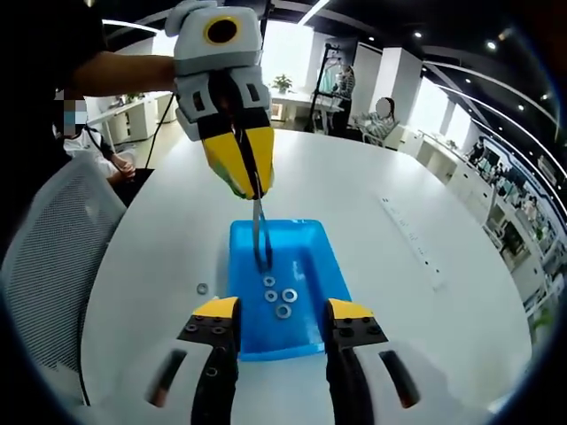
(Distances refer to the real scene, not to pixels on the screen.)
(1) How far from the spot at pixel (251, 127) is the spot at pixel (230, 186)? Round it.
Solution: 4 cm
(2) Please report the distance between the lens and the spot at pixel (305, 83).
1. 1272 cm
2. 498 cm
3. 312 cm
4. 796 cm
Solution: 3.
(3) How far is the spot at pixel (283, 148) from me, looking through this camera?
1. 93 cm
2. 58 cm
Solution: 2.
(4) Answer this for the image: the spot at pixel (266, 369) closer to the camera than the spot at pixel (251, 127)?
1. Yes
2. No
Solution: 2.
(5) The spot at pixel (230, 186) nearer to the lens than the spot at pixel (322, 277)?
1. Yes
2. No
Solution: 1.
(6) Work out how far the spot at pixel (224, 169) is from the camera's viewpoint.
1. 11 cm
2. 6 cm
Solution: 1.
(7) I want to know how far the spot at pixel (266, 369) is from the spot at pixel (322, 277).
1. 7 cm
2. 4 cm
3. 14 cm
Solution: 3.
